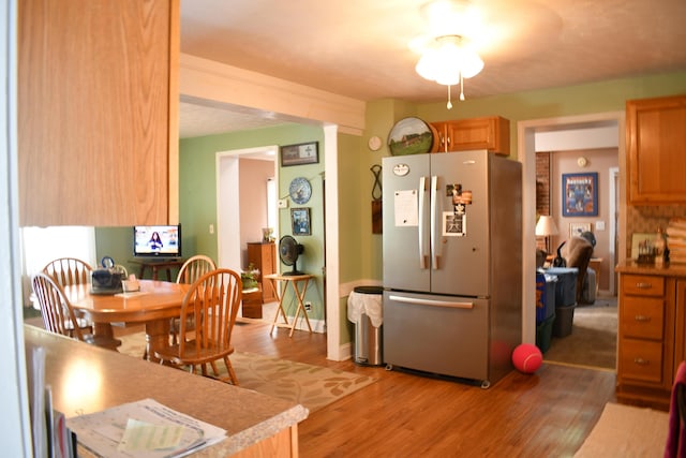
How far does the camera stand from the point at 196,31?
290cm

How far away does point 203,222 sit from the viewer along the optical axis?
23.4 ft

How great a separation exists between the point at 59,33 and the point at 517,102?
14.4 ft

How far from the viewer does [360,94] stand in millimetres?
4633

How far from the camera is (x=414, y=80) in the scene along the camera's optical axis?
4.13 m

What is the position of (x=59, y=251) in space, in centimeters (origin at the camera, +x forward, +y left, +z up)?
(635, 346, -27)

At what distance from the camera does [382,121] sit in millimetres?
4906

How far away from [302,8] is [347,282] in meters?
2.83

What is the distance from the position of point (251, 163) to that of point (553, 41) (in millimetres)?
5821

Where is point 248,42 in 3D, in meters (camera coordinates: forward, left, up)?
(3.11, 0.57, 1.12)

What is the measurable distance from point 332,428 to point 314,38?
2.39 metres

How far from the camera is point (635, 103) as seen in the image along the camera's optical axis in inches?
153

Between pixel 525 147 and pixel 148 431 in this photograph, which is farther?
pixel 525 147

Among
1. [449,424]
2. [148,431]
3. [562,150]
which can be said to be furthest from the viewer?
[562,150]

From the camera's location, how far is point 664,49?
3408mm

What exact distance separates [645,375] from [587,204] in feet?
16.7

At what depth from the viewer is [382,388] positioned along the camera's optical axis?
3986 mm

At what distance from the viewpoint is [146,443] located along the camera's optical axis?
1112 millimetres

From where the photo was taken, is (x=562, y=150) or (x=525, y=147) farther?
(x=562, y=150)

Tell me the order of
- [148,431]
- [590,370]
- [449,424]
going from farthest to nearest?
[590,370] → [449,424] → [148,431]

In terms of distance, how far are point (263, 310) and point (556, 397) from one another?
440cm

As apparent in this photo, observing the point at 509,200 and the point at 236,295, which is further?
the point at 509,200

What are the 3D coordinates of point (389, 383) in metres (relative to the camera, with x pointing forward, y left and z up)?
(4.11, -0.37, -1.22)
